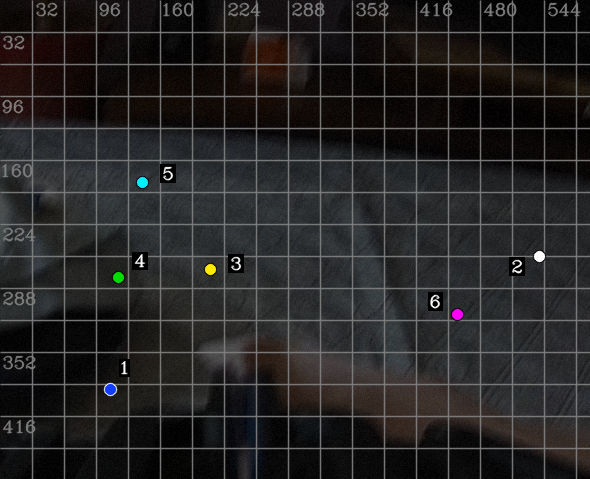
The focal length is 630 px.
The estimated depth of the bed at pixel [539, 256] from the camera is 56.9 cm.
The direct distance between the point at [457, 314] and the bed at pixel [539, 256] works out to 14.9 cm.
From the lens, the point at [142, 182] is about 55.3 cm away.
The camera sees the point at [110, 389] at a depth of 35.3 cm.
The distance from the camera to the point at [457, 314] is 47.6 cm.
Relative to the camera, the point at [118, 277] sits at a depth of 38.0 cm.
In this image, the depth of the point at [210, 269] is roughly 47.0 cm.
